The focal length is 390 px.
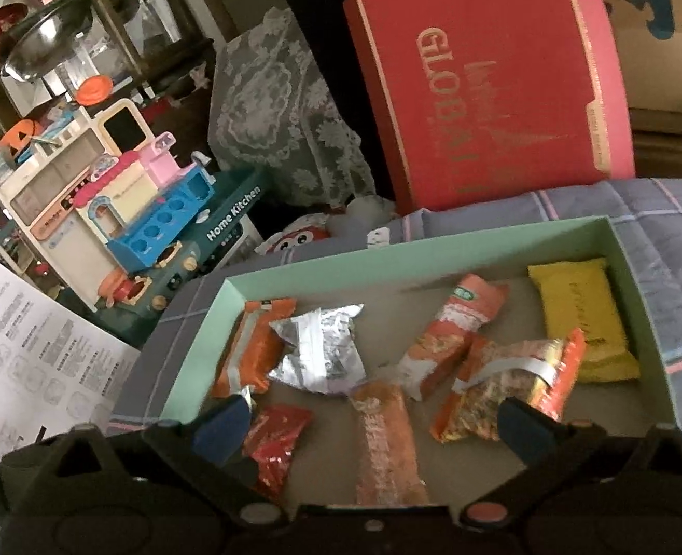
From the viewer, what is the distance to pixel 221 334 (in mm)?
391

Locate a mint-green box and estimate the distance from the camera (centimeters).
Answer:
(638,286), 20.0 centimeters

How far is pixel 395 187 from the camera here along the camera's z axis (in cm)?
55.8

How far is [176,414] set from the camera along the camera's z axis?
0.316m

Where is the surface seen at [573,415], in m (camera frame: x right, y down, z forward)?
(0.156, 0.091, 0.213)

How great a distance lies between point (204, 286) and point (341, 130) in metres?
0.461

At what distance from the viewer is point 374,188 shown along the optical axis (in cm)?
87.6

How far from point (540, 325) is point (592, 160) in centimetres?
27.0

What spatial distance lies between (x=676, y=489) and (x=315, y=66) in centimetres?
91.3

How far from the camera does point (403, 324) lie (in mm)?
335

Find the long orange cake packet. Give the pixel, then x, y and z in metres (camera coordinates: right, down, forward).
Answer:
[386, 449], at (0.028, 0.108, 0.225)

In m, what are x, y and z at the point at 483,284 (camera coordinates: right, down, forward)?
(0.121, 0.005, 0.314)

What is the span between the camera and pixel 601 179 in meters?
0.396

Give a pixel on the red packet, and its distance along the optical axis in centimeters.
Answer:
[274, 436], 28.5 centimeters

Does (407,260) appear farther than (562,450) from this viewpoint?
Yes

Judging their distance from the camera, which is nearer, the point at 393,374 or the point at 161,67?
the point at 393,374

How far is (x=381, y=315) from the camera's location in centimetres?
35.3

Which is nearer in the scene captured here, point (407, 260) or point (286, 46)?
point (407, 260)

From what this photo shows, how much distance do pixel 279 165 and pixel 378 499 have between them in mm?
905

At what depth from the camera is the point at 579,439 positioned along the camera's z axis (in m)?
0.067
